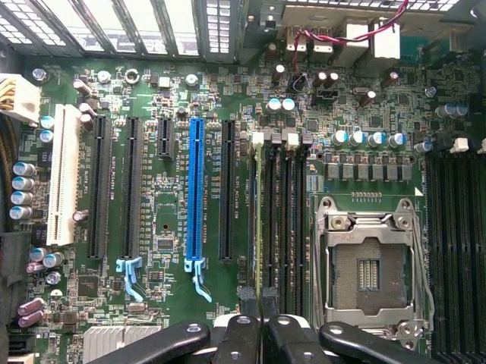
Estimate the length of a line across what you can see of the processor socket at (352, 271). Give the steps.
Actual size ≈ 7.8 cm
Edges: (313, 270), (425, 273)
Size in the image = √((425 - 313)² + (273 - 270)²) = 112 px
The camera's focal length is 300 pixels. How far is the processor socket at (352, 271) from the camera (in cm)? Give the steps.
Distance from the camera = focal length · actual size / size in the image = 300 · 7.8 / 112 = 20.9 cm
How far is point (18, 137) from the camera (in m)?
0.19
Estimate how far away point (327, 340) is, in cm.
8.9
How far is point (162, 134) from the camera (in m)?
0.19
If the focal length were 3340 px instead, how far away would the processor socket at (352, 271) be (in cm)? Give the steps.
Distance from the camera = focal length · actual size / size in the image = 3340 · 7.8 / 112 = 232.6 cm
